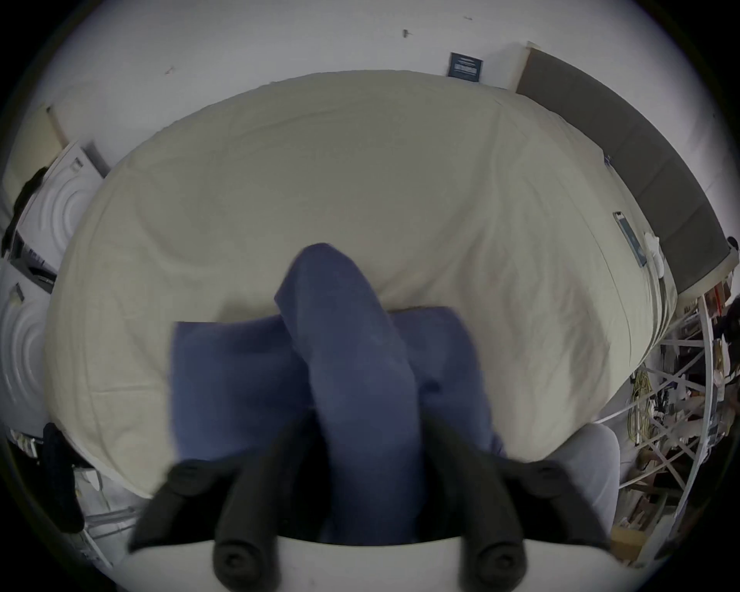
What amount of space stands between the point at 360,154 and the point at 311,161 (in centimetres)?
5.9

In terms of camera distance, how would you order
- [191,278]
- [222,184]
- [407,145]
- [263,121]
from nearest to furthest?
[191,278] → [222,184] → [407,145] → [263,121]

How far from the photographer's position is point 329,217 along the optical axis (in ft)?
0.62

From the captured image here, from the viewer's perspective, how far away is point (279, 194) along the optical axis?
20.0cm

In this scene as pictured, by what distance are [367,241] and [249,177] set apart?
176 millimetres

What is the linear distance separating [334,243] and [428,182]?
12.8 cm

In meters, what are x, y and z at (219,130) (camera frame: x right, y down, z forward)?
(-0.311, -0.344, 0.290)

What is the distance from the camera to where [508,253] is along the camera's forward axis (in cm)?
18.4

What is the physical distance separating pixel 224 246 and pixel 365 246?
0.442 ft

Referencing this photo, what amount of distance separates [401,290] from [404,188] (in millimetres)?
115

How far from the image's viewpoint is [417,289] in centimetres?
16.7

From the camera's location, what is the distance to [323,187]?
0.670ft

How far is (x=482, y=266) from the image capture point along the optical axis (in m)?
0.18

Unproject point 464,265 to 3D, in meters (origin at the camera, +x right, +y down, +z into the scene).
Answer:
(0.081, -0.027, 0.177)

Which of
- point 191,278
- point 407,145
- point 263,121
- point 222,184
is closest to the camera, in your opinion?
point 191,278

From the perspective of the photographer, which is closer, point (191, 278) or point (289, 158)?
point (191, 278)

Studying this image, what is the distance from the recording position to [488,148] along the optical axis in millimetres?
255

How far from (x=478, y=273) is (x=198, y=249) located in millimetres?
269

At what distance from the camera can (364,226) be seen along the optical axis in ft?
0.61

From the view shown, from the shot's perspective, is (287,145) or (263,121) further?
(263,121)

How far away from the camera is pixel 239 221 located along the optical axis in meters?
0.19

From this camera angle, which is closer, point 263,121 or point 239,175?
point 239,175

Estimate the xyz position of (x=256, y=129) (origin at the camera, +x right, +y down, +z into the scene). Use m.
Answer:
(-0.193, -0.285, 0.268)
